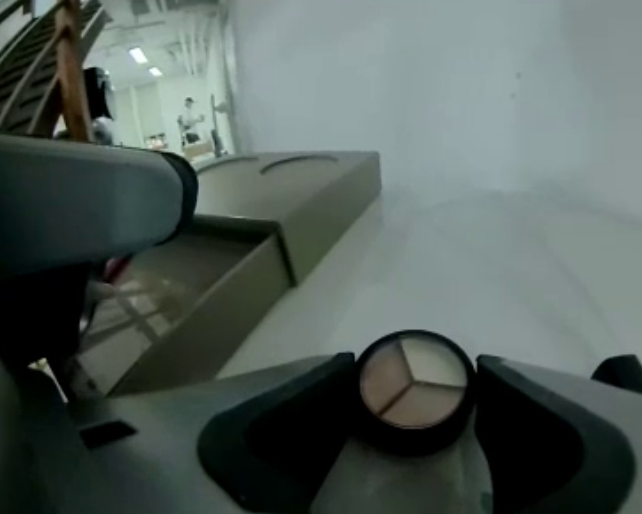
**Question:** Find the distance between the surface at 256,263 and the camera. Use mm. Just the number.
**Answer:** 162

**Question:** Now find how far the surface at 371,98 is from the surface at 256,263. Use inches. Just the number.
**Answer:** 20.7

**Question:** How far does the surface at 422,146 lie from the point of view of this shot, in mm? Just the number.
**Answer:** 434

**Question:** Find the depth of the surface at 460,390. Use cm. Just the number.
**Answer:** 8.0

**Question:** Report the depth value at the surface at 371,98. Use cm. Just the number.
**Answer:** 52.6

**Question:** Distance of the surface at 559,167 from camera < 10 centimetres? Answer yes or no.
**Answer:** No.

